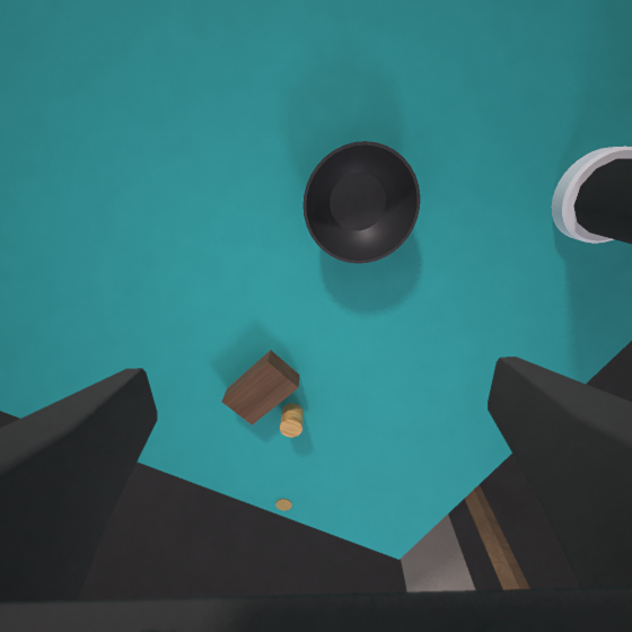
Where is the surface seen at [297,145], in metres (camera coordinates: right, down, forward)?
(-0.018, -0.168, 0.336)

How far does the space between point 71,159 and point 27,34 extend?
0.101 metres

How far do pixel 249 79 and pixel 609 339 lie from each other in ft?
1.635

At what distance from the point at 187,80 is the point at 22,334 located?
365 mm

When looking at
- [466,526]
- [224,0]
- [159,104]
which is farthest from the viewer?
[466,526]

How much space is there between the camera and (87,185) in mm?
354

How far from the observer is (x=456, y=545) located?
5.014ft

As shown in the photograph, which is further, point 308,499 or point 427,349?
point 308,499

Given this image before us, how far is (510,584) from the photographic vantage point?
4.461 ft

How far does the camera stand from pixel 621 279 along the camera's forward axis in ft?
1.269

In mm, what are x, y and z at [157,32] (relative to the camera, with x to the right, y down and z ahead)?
(-140, -250, 301)

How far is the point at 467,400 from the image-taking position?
45.8 centimetres

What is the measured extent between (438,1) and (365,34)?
65 millimetres

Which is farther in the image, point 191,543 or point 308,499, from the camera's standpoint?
point 191,543

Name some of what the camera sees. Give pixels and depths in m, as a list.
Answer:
- cylinder (291,420): 0.436 m
- coin (283,505): 0.545 m
- bowl (361,202): 0.353 m
- block (261,387): 0.421 m

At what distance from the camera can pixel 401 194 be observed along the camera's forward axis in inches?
13.26

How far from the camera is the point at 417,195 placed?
0.316m

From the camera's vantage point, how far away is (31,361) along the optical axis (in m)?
0.444
